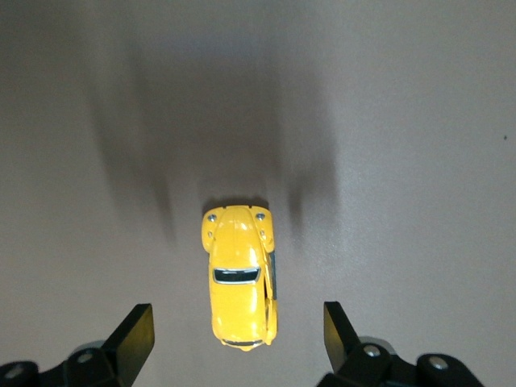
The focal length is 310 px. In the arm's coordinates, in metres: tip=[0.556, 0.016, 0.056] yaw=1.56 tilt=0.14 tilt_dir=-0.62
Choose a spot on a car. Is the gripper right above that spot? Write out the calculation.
Car: pixel (239, 275)
Where the gripper would land: (242, 293)
Error right in the image ~ -0.001 m
Error up in the image ~ 0.011 m
Image right, in the arm's axes = (cos(yaw), sin(yaw)) = (cos(1.56), sin(1.56)) = (0.011, 1.000)
Image up, in the arm's axes = (-sin(yaw), cos(yaw)) = (-1.000, 0.011)
Move = error right * image right + error up * image up = -0.001 * (0.011, 1.000) + 0.011 * (-1.000, 0.011) = (-0.011, -0.001) m
Goal = tip + move = (0.556, 0.016) + (-0.011, -0.001) = (0.545, 0.015) m
Distance to move = sqrt((-0.011)**2 + (-0.001)**2) = 0.011 m
Lined up (within 0.02 m)? 0.011 < 0.02, so yes
